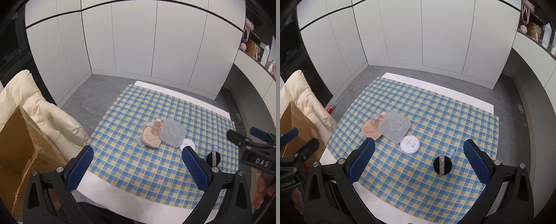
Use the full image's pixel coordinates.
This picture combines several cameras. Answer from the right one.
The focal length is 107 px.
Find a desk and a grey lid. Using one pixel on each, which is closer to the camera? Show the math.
Desk: pixel (435, 89), depth ~ 43.5 cm
Grey lid: pixel (395, 126), depth ~ 30.0 cm
Comparison: 30.0 < 43.5
Closer to the camera: grey lid
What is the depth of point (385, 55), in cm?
122.2
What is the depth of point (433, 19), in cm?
71.1
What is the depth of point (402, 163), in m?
0.271
